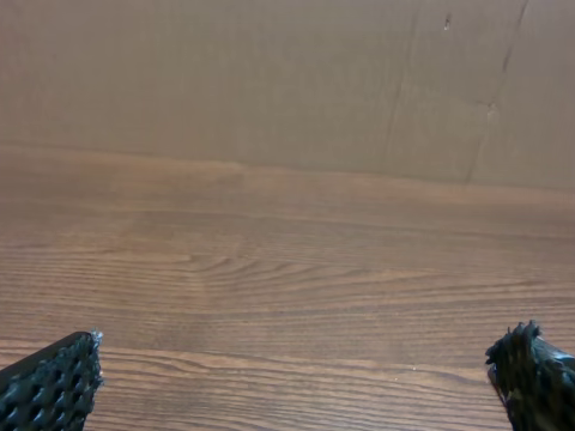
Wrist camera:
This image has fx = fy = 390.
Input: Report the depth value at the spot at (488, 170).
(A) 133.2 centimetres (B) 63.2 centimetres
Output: (B)
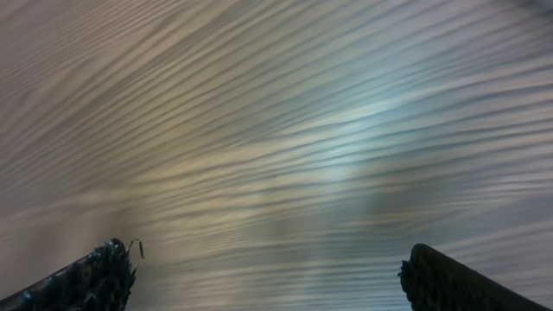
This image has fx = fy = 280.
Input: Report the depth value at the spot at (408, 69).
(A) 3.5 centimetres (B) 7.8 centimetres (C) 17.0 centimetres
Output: (C)
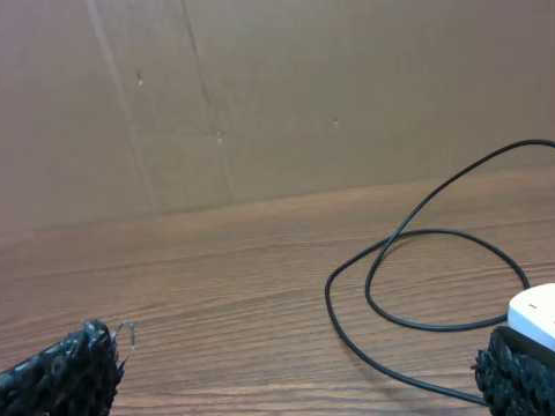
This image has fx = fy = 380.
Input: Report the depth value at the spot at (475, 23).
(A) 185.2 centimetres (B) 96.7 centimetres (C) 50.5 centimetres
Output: (C)
